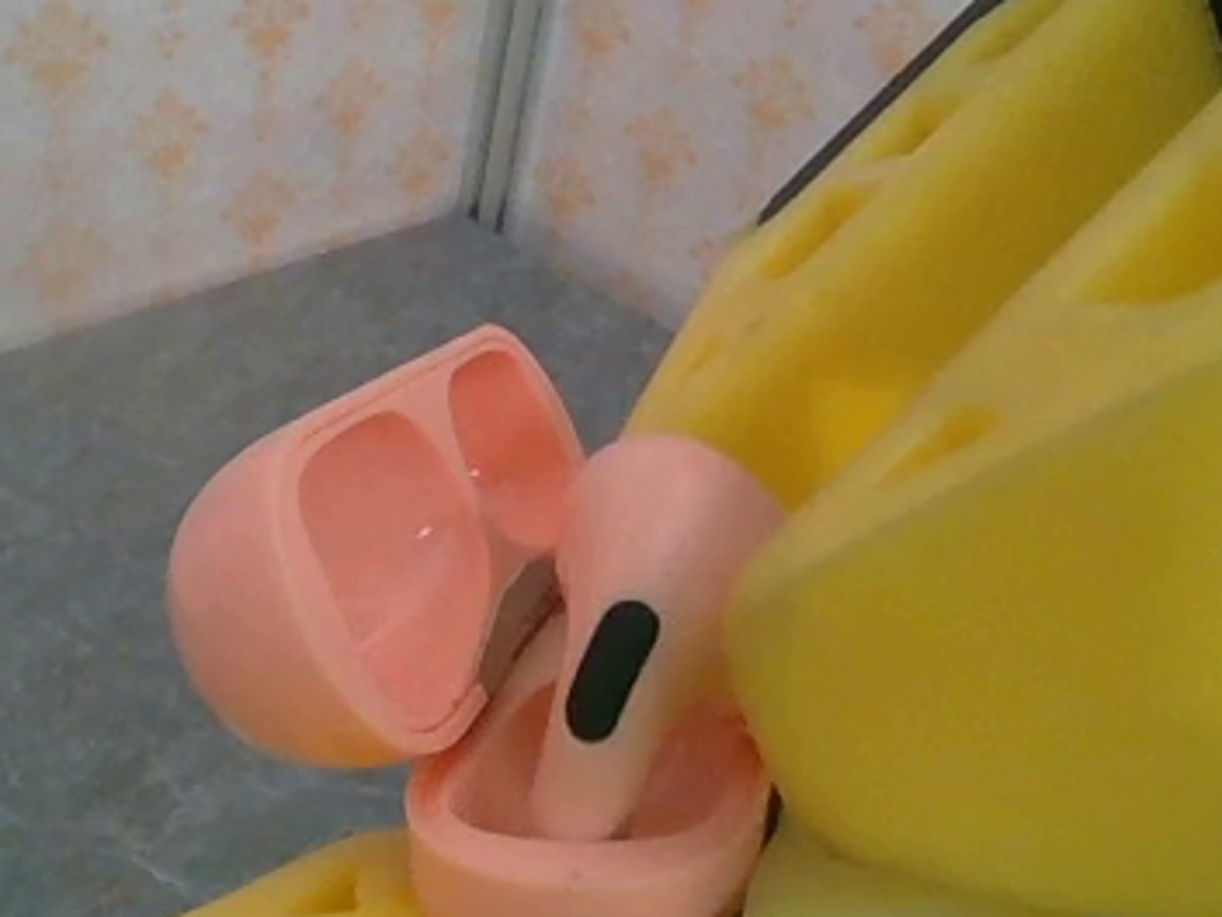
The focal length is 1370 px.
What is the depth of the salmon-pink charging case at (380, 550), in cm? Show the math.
Actual span ≈ 2.1 cm
Opposite edges: (313, 415), (467, 723)
Span in pixels = sqrt((467 - 313)^2 + (723 - 415)^2) = 344 px
Distance = focal length * actual span / span in pixels = 1370 * 2.1 / 344 = 8.4 cm
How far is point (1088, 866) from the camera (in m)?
0.060
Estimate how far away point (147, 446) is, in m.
0.694
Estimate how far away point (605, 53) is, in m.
0.937
